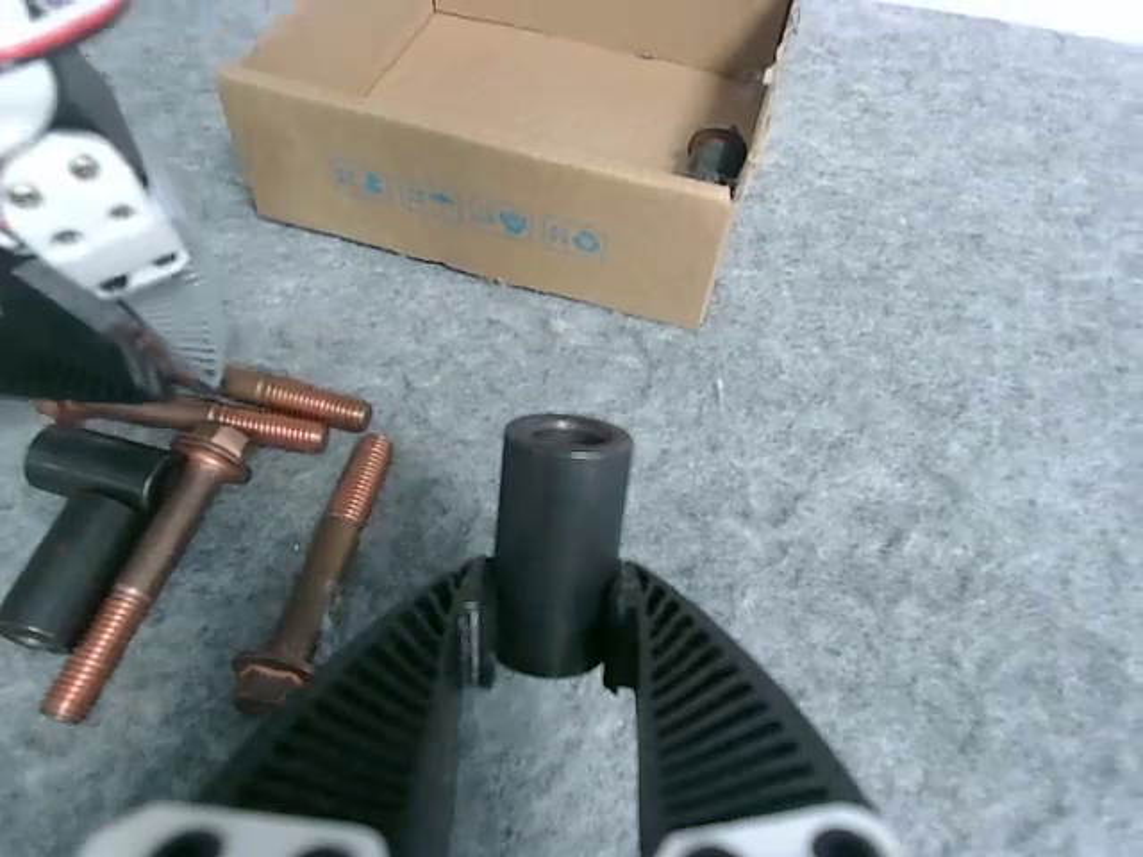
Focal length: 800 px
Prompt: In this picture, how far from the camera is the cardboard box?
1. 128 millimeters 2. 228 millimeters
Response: 2.

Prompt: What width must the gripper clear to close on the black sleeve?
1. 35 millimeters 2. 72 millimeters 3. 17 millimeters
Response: 3.

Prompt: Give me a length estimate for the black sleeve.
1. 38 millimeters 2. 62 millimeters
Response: 1.

